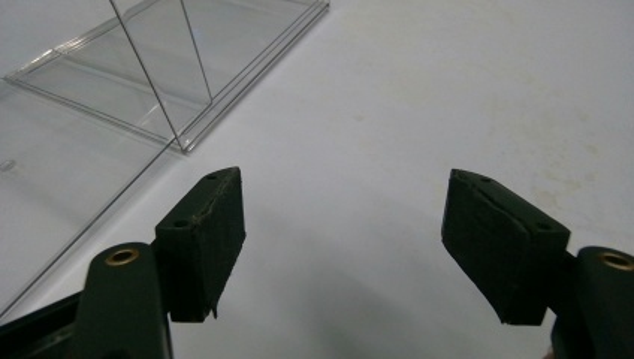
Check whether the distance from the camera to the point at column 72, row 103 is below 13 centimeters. no
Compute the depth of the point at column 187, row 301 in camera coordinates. The camera is 7 centimeters from the point at column 187, row 301.
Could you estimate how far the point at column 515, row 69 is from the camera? The point at column 515, row 69 sits about 23 centimeters away.
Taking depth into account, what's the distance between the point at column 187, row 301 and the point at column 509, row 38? Looks like 29 centimeters.
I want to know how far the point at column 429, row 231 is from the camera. I'd say 15 centimeters.
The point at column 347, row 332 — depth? It's 12 centimeters away.
